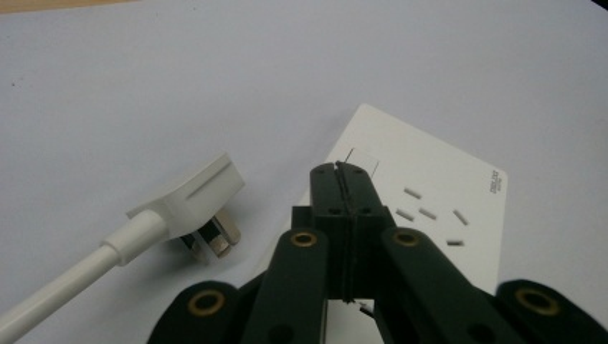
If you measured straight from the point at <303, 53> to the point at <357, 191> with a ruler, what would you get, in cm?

16 cm

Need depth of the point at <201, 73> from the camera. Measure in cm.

19 cm

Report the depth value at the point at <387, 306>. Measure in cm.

7 cm

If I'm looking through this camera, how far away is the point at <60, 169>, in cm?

14 cm

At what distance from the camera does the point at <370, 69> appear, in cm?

23 cm

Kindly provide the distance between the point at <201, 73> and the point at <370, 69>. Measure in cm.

12 cm

